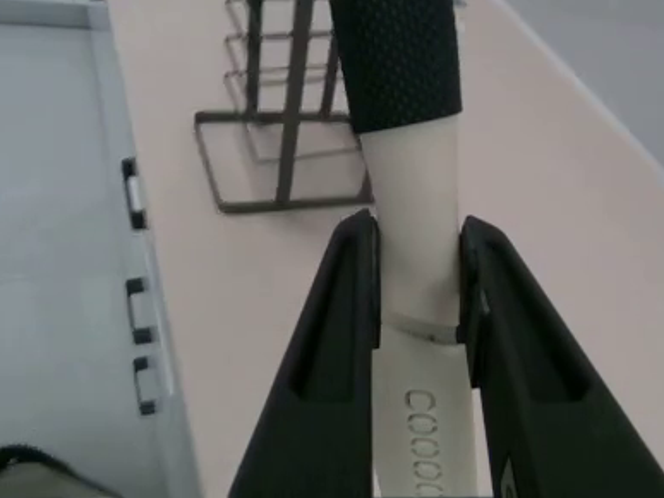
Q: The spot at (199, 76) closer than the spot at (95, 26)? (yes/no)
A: Yes.
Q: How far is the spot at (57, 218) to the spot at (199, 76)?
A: Roughly 40.9 in.
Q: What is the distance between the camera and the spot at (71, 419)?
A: Roughly 43.4 in.
